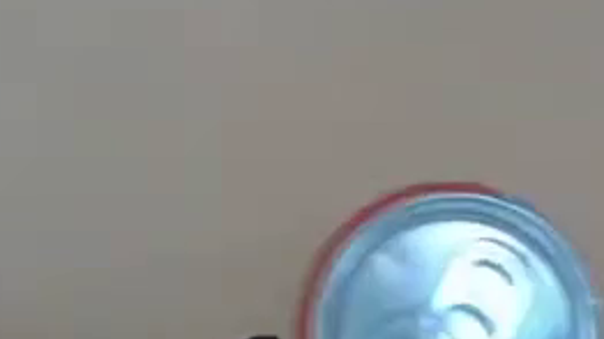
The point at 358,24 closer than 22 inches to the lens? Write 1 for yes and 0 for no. 1
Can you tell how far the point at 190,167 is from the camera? Approximately 11.3 inches.
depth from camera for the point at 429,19 Its depth is about 11.3 inches.
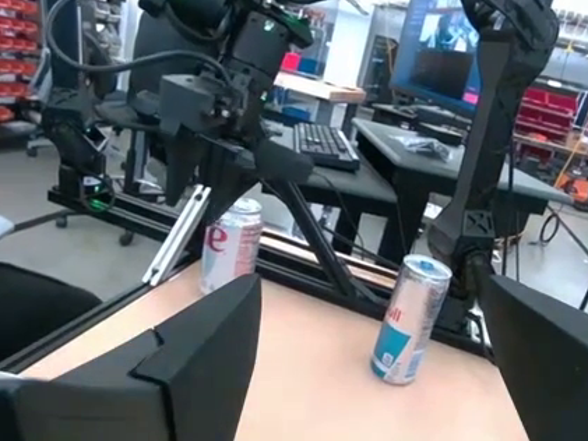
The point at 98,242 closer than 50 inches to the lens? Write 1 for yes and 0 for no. 0
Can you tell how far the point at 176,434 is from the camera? Approximately 2.5 inches.
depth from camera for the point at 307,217 Its depth is about 24.8 inches.
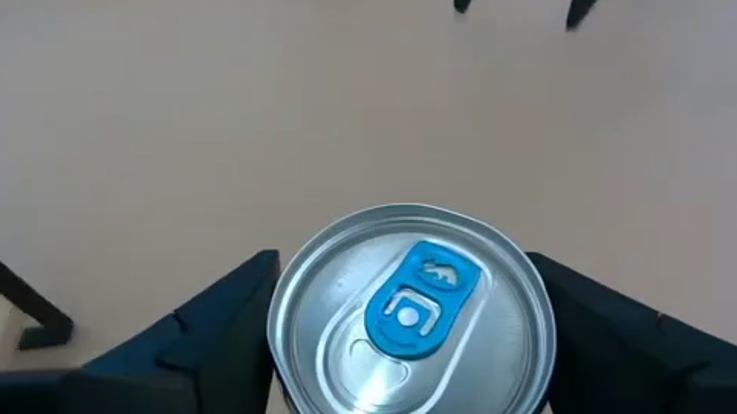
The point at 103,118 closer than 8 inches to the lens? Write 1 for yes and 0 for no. 0
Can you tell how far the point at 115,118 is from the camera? Approximately 14.1 inches.
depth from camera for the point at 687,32 Its depth is about 14.8 inches.
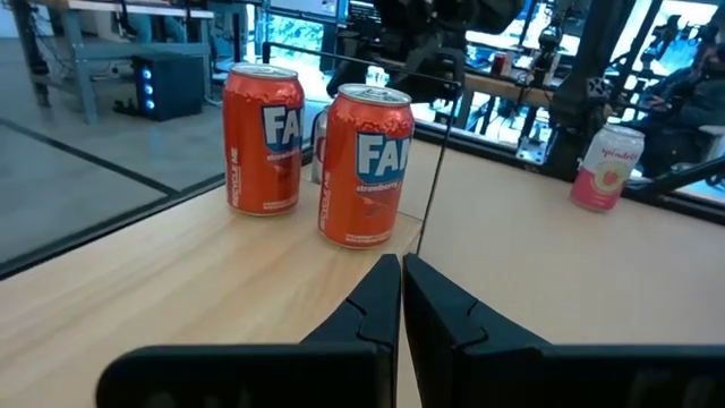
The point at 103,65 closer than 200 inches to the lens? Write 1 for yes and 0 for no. 1
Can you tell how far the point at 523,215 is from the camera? Approximately 21.4 inches.
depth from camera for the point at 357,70 Its depth is about 17.3 inches.
